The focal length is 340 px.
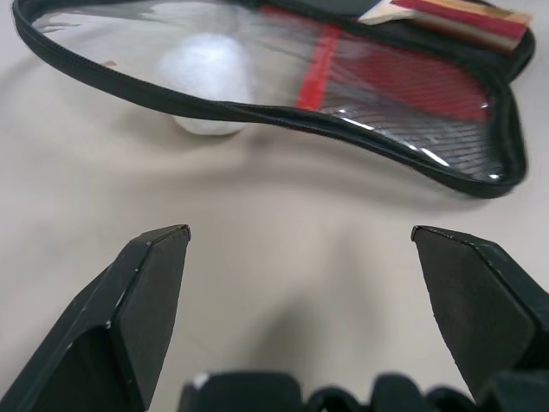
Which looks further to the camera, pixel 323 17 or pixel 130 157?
pixel 323 17

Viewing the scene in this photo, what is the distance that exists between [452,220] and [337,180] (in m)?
0.056

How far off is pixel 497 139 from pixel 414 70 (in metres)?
0.067

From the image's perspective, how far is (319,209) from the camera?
0.505 feet

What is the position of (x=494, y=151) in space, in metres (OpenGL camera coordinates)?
(0.112, 0.028, -0.172)

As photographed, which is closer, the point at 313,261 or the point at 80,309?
the point at 80,309

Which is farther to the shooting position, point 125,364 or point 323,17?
point 323,17

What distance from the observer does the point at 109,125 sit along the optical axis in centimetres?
17.6

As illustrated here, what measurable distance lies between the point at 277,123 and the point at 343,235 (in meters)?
0.054

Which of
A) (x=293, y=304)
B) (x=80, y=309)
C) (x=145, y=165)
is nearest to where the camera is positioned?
(x=80, y=309)

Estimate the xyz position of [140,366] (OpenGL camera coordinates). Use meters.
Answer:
(-0.026, -0.031, -0.065)

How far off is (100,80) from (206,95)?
43mm

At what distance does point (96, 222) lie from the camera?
0.141 meters

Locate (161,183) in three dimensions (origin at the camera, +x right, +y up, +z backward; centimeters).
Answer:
(-5.1, 1.0, -15.6)

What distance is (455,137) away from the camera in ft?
0.593

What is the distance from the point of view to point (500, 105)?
0.626 feet

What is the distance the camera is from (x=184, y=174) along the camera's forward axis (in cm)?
16.1

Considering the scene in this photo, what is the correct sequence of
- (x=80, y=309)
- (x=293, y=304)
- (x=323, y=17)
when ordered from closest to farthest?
(x=80, y=309), (x=293, y=304), (x=323, y=17)

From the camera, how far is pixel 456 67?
0.215 meters

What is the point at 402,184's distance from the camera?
166 millimetres

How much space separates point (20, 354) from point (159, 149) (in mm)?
100

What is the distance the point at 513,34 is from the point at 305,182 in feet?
0.661

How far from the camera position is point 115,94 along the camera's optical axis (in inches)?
5.22
